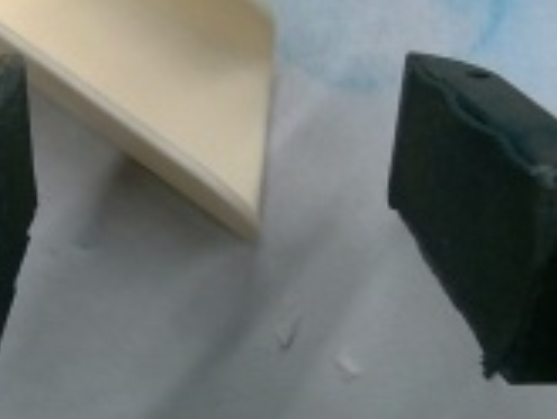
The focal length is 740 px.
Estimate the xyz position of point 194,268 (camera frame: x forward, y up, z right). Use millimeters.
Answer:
(117, -9, -14)

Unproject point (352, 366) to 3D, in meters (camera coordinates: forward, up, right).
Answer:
(0.117, -0.024, 0.011)

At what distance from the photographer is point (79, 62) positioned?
0.119 m

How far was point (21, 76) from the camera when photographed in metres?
0.091

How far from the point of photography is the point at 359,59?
0.124m

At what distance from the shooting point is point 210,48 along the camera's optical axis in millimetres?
122

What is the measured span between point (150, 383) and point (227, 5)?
0.063 meters

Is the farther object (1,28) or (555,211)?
(1,28)

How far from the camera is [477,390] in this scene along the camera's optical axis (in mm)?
119

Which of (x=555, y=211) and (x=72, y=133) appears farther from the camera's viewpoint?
(x=72, y=133)

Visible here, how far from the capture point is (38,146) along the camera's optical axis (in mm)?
116

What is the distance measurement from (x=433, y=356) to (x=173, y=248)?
4.3cm

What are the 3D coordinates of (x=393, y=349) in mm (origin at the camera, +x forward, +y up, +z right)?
(118, -21, 17)

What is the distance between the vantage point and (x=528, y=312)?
0.245 feet

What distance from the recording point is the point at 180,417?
0.372 ft

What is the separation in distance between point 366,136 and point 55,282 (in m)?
0.055

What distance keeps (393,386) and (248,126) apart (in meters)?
0.046

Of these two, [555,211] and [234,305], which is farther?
[234,305]

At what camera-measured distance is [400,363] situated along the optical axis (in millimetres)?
118

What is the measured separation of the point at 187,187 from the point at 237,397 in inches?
1.30
